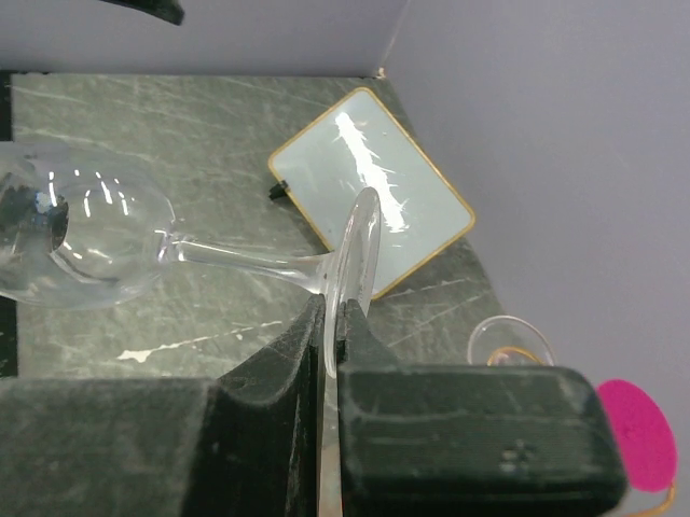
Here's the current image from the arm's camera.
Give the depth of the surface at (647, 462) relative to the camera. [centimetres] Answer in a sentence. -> The surface at (647, 462) is at a depth of 29.2 centimetres.
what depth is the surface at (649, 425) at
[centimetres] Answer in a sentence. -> The depth of the surface at (649, 425) is 30.7 centimetres.
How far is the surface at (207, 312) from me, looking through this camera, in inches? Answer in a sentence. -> From the lens, the surface at (207, 312) is about 23.2 inches away.
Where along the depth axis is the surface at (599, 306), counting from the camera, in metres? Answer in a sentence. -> The camera is separated from the surface at (599, 306) by 0.578 metres.
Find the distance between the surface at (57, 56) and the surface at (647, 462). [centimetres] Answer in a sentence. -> distance from the surface at (57, 56) to the surface at (647, 462) is roughly 95.0 centimetres
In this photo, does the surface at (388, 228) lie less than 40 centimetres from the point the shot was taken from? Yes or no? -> no
